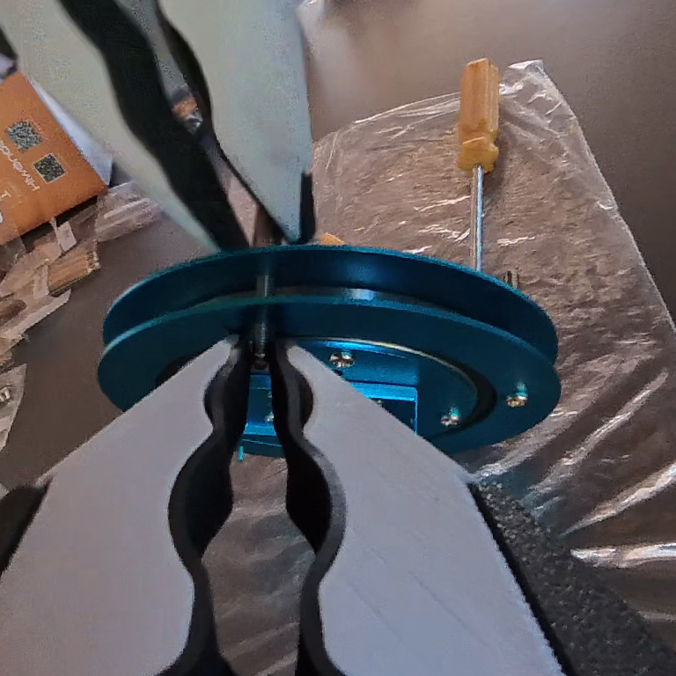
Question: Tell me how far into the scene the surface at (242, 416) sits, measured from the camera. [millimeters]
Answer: Roughly 123 millimetres.

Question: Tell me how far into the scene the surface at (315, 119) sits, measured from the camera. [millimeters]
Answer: Roughly 427 millimetres.

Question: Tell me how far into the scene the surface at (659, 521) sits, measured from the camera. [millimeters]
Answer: Roughly 198 millimetres.

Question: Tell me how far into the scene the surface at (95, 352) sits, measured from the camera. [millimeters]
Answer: Roughly 352 millimetres.

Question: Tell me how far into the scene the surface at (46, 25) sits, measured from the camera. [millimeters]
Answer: Roughly 147 millimetres.

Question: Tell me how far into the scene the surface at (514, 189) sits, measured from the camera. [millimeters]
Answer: Roughly 318 millimetres.

